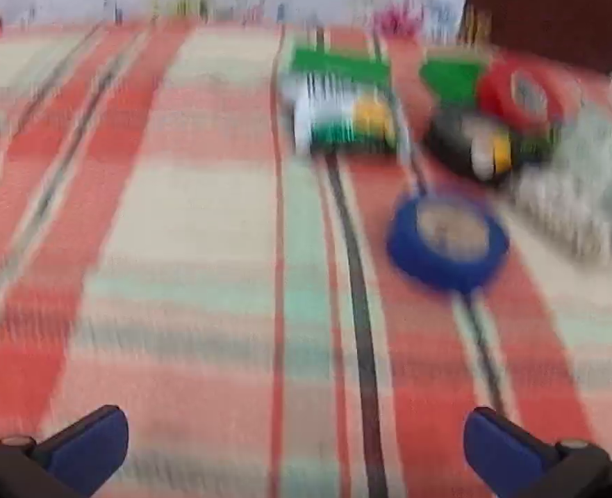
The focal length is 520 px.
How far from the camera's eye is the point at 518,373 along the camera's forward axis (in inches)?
6.98

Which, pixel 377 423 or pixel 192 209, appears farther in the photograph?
pixel 192 209

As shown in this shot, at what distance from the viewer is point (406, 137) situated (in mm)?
298

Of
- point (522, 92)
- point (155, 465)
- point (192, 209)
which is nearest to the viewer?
point (155, 465)

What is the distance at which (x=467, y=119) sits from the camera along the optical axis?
298mm

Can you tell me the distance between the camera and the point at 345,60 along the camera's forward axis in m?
0.293

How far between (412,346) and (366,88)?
0.512 ft

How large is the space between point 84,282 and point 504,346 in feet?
0.531

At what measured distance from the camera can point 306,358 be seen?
17.1cm

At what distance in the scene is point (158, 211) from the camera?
8.72 inches

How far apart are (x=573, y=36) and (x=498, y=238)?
38.4cm

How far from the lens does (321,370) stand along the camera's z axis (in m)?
0.168

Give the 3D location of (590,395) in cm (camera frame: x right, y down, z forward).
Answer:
(11.1, 5.4, 17.3)

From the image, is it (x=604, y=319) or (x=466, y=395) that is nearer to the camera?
(x=466, y=395)

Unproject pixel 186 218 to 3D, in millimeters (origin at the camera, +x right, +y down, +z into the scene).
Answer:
(-51, -13, 219)

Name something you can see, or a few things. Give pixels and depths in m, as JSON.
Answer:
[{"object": "red tape roll", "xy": [519, 96], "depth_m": 0.322}]

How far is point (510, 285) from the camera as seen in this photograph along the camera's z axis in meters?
0.214

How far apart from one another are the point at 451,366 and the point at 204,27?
0.350 meters
